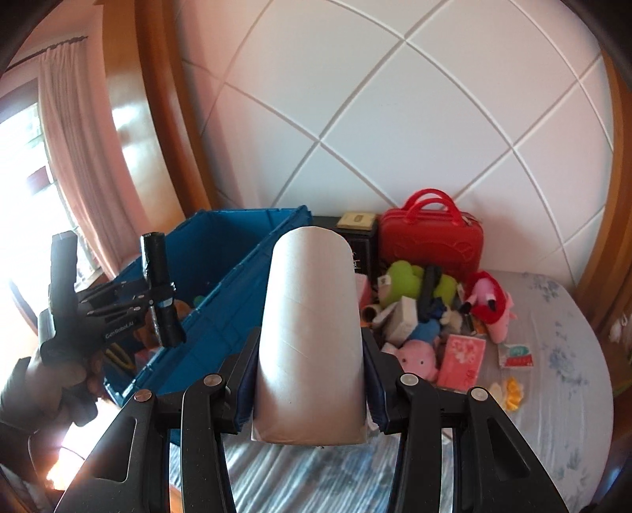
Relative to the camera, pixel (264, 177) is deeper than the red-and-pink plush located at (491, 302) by 41 cm.
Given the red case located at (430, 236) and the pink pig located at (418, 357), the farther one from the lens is the red case.
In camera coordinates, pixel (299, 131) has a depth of 68 cm.
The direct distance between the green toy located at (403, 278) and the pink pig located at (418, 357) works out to 19 cm.
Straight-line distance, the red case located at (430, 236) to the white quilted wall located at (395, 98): 40 cm.
